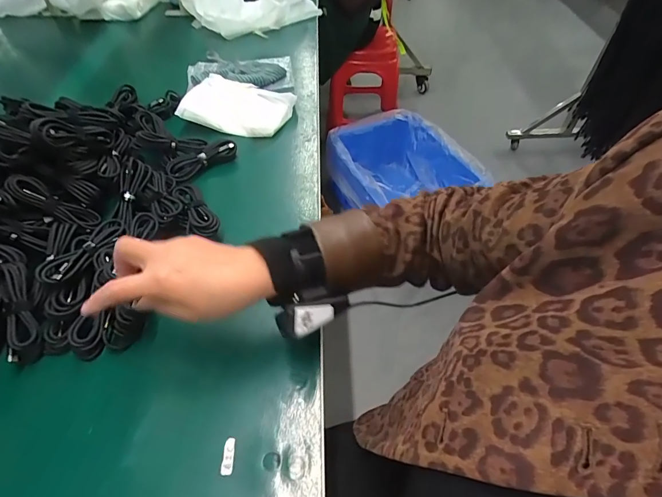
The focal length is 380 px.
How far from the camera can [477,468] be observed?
0.20 m

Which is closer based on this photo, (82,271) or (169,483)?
(169,483)

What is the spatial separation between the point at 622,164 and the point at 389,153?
4.958ft

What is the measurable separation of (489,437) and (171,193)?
475 millimetres

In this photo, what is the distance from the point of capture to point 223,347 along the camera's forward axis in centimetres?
43.4

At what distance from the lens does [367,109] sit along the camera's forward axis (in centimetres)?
213.1

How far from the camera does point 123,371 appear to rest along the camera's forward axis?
392 mm

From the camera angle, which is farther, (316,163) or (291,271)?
(316,163)

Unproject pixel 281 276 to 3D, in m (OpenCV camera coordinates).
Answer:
(-0.046, 0.026, 0.348)

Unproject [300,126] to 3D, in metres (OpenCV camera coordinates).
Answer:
(-0.054, -0.214, 0.667)

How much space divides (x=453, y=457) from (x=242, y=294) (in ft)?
0.65

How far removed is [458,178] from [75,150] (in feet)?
4.02

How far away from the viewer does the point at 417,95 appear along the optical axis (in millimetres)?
2250

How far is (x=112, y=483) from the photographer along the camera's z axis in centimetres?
33.9

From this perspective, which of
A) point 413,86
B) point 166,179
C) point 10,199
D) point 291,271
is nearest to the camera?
point 291,271

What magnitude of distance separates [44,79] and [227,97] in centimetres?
73.6

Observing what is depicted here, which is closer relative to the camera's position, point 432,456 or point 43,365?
point 432,456

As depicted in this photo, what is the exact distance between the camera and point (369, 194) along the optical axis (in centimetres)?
130.5

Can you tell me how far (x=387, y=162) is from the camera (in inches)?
65.82

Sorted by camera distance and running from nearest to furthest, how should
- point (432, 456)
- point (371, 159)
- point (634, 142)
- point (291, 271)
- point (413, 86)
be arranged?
point (634, 142), point (432, 456), point (291, 271), point (371, 159), point (413, 86)

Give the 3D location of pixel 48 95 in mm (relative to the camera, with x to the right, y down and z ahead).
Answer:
(-790, -429, 1061)

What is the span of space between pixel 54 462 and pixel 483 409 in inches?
14.72

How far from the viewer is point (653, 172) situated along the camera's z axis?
0.19 m
